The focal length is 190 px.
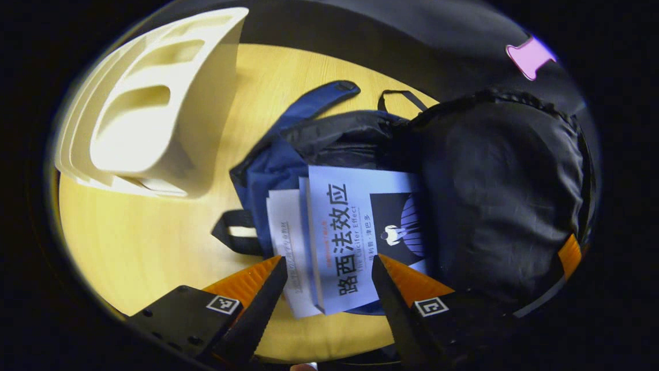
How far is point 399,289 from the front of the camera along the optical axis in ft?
0.27

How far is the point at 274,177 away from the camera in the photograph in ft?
0.72

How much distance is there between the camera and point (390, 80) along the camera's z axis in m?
0.42

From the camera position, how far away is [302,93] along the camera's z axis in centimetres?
30.6

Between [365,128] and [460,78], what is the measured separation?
42.0 centimetres

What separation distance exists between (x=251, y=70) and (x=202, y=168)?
26.0cm

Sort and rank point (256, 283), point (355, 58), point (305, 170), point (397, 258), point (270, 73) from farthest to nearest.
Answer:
point (355, 58), point (270, 73), point (305, 170), point (397, 258), point (256, 283)

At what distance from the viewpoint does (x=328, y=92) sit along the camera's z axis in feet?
1.02

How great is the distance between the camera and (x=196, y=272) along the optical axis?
16.3 cm

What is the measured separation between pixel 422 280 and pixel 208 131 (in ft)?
0.83

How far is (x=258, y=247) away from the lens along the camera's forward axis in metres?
0.20

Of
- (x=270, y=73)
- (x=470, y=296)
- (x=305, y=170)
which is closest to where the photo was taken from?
(x=470, y=296)

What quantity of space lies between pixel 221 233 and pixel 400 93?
52.7 centimetres

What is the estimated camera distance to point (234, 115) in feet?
0.81

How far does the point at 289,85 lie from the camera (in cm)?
30.0

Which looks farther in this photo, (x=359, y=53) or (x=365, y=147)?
(x=359, y=53)

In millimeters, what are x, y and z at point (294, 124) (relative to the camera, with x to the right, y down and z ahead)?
(-54, -103, 260)

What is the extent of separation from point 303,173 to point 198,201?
14.4cm

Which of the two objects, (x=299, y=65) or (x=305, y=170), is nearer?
(x=305, y=170)

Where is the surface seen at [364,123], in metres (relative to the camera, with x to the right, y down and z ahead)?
(0.046, -0.093, 0.228)

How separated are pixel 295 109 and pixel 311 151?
104 millimetres

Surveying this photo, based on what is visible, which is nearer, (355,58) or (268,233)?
(268,233)

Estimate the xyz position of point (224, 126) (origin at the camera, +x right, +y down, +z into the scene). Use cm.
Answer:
(-15.9, -10.1, 23.3)
